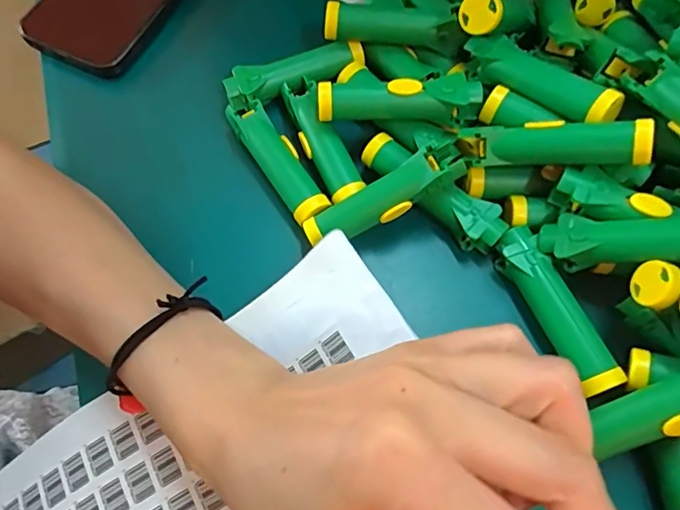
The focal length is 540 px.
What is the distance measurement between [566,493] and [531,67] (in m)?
0.206

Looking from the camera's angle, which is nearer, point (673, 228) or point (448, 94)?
point (673, 228)

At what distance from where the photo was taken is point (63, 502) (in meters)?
0.233

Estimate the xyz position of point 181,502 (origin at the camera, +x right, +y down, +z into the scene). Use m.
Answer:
(-0.068, 0.105, 0.226)

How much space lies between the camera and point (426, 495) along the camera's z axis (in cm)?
13.7

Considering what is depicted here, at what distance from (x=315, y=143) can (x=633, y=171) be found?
0.502 feet

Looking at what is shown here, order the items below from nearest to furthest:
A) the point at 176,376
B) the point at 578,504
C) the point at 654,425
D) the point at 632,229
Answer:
the point at 578,504
the point at 176,376
the point at 654,425
the point at 632,229

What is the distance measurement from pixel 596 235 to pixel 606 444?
8.8 cm

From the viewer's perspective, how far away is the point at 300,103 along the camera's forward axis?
0.971 feet

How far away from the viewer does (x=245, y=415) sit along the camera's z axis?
186 mm

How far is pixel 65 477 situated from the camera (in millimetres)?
237

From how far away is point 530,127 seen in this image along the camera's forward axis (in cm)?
25.8

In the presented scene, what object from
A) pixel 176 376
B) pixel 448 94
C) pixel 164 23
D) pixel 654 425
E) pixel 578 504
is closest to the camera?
pixel 578 504

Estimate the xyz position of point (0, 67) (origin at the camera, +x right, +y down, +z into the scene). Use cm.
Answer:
(-52.3, -28.8, 79.1)

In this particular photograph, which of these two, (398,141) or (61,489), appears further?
(398,141)

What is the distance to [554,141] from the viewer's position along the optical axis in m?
0.253

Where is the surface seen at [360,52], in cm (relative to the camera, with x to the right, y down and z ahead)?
(1.2, -11.6, 31.1)

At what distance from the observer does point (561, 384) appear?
160 mm

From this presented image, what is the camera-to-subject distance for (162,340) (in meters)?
0.201

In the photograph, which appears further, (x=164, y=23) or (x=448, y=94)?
(x=164, y=23)

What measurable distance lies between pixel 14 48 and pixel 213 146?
590 millimetres

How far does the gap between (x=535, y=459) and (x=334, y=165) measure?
0.185m
